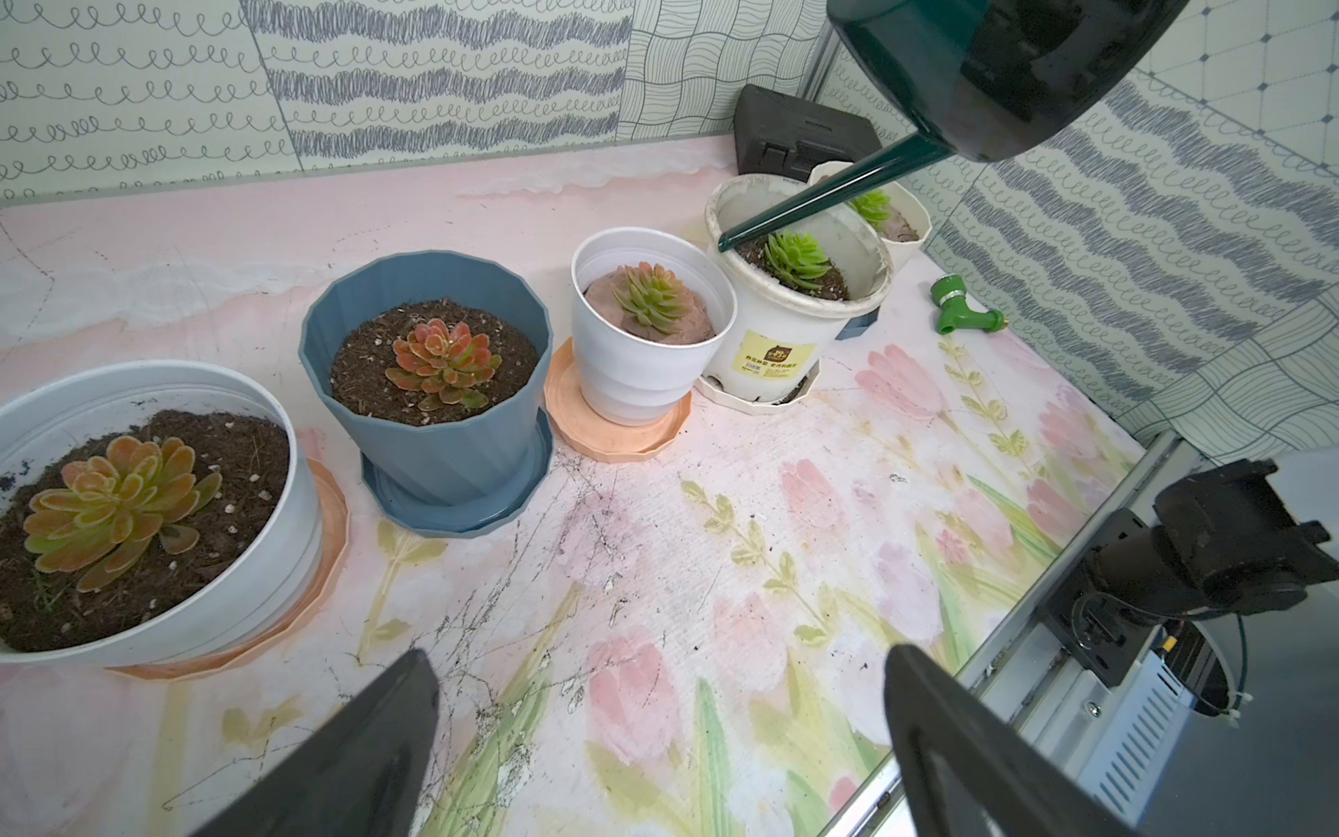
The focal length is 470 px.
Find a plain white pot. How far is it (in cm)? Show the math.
Pixel: (639, 376)
Edges: (572, 327), (731, 324)
Size in the image = √((731 − 572)² + (327 − 324)²) = 159 px
Physical size ≈ 12.4 cm
Depth = focal length × physical size ÷ size in the image = 470 × 12.4 ÷ 159 = 36.7 cm
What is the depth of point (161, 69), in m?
0.424
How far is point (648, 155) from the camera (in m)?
0.702
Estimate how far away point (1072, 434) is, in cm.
56.0
